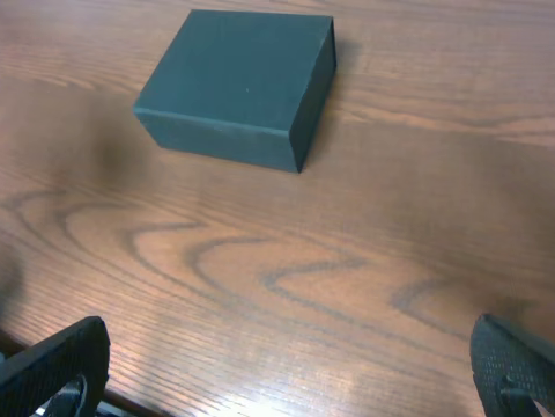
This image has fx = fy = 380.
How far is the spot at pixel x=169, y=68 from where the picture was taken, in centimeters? 46.4 cm
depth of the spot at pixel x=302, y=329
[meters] 0.378 m
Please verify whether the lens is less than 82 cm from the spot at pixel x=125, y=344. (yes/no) yes
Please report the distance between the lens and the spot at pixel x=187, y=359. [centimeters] 38.9 cm
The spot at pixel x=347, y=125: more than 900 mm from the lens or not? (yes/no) no
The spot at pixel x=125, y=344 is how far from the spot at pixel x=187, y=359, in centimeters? 7.6 cm
